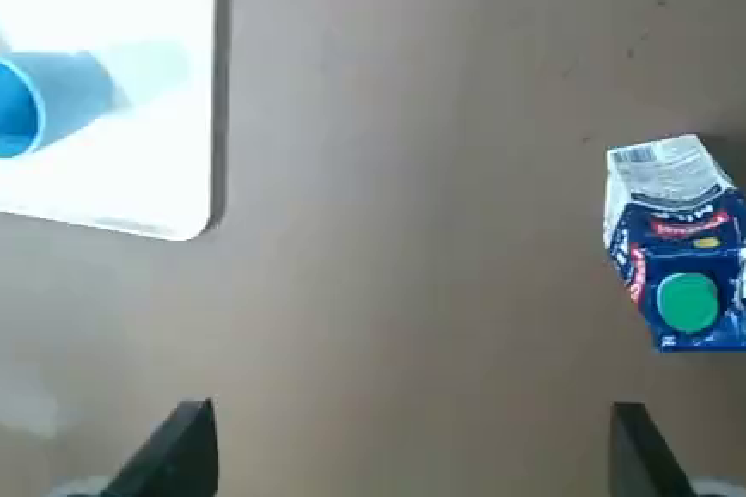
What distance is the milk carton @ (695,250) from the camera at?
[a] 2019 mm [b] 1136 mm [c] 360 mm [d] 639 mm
c

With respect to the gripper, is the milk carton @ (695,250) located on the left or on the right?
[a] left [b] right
b

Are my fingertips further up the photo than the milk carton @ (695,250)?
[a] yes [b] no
b

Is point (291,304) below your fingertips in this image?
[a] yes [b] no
b

